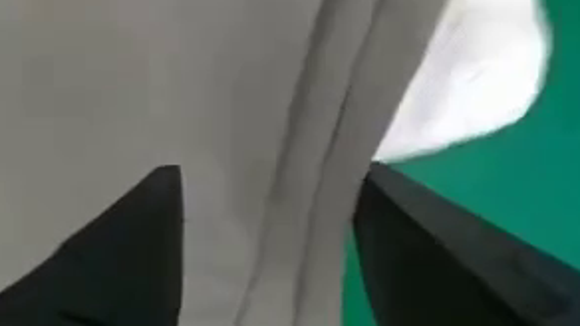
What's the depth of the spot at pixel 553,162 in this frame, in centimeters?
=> 24.5
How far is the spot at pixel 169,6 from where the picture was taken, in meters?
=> 0.180
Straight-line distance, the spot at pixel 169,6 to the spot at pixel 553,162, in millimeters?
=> 151
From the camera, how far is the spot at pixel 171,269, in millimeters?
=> 91
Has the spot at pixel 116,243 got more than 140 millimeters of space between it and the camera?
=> No
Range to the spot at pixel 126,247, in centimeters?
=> 7.4
